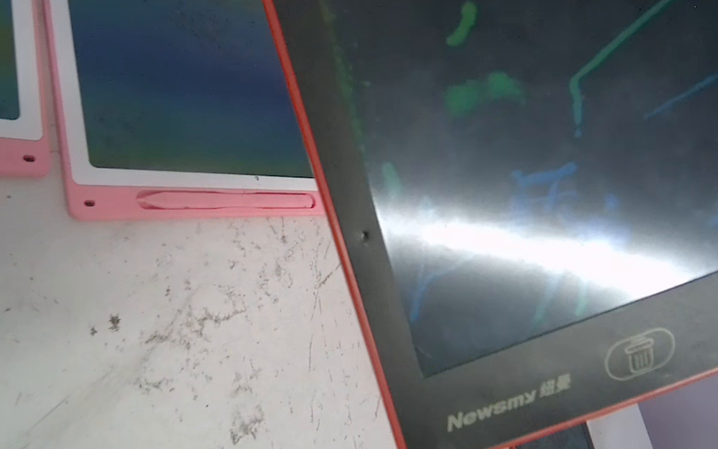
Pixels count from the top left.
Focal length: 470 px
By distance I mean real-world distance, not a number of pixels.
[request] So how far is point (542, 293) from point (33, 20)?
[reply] about 25.9cm
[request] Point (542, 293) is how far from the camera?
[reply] about 13.6cm
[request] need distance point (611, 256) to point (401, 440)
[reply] about 7.6cm
